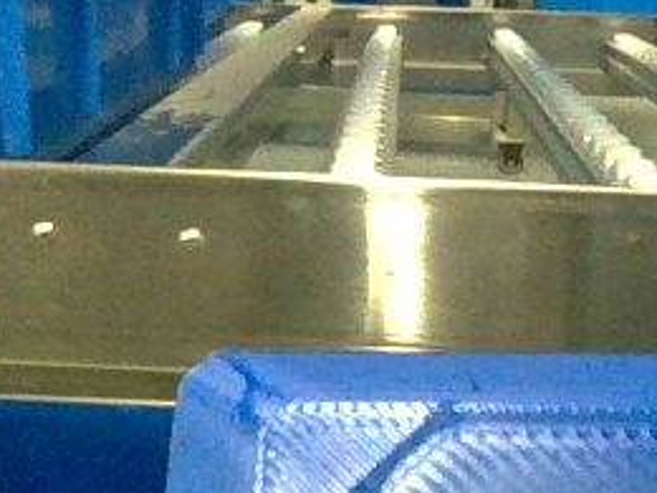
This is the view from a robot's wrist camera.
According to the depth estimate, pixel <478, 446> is 2.5 in from the camera.
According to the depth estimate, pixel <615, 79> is 46.3 in from the camera.
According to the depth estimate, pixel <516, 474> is 2.5 in from the camera.
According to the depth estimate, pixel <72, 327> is 16.1 in from the camera.
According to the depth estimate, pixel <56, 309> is 16.0 in from the camera.
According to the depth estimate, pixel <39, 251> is 15.7 in from the camera.
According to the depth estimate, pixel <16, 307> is 16.0 in from the camera.
